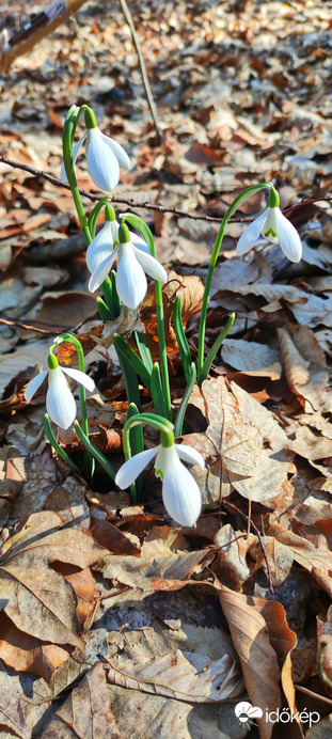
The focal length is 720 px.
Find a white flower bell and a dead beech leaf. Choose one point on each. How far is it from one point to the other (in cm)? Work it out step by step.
White flower bell: pixel (171, 477), depth: about 18.6 cm
Dead beech leaf: pixel (180, 676), depth: about 21.6 cm
Difference in the image plane: about 6.5 cm
Depth difference = 21.6 - 18.6 = 3.0 cm
Straight-line distance = sqrt(difference in the image plane^2 + depth difference^2) = sqrt(6.5^2 + 3.0^2) = 7.2 cm
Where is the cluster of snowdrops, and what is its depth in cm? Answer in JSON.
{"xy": [128, 300], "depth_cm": 20.4}
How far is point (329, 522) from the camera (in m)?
0.249
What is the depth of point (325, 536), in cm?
24.9
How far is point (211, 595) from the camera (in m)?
0.237
